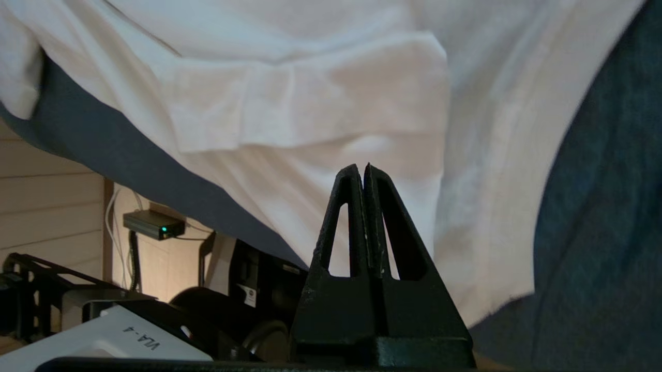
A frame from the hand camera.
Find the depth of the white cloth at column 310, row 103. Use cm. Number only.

20.3

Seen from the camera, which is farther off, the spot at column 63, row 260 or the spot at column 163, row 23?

spot at column 63, row 260

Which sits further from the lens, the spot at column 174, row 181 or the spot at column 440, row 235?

spot at column 174, row 181

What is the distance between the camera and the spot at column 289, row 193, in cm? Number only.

22.7

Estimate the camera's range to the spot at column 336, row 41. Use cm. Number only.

20.5

